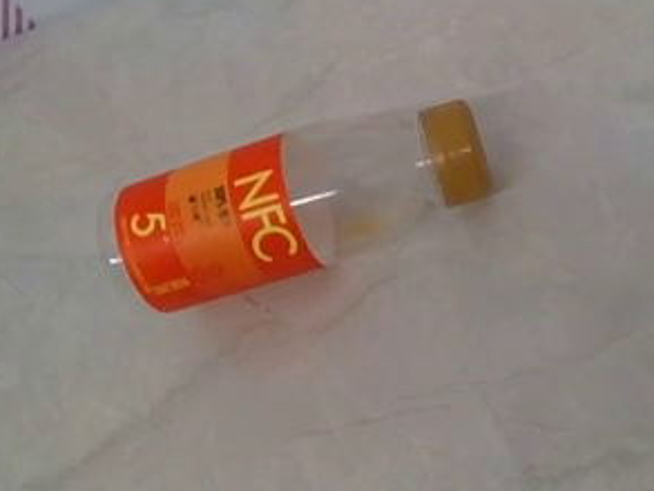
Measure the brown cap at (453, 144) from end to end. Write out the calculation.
Actual size ≈ 4.0 cm
Endpoints: (442, 103), (470, 202)
Size in pixels = sqrt((470 - 442)^2 + (202 - 103)^2) = 103 px
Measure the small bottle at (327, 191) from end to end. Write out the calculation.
Actual size ≈ 15.5 cm
Endpoints: (113, 263), (481, 140)
Size in pixels = sqrt((481 - 113)^2 + (263 - 140)^2) = 388 px
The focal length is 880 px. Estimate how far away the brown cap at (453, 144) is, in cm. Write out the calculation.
Distance from the camera = focal length * actual size / size in pixels = 880 * 4.0 / 103 = 34.2 cm
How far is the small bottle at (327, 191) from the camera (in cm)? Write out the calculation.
Distance from the camera = focal length * actual size / size in pixels = 880 * 15.5 / 388 = 35.2 cm
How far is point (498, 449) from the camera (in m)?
0.31
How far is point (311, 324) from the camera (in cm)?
37.0
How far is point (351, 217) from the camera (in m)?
0.37
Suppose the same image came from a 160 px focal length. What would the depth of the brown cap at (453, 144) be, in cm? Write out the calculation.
Distance from the camera = focal length * actual size / size in pixels = 160 * 4.0 / 103 = 6.2 cm
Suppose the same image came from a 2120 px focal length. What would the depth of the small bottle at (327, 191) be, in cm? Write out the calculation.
Distance from the camera = focal length * actual size / size in pixels = 2120 * 15.5 / 388 = 84.7 cm
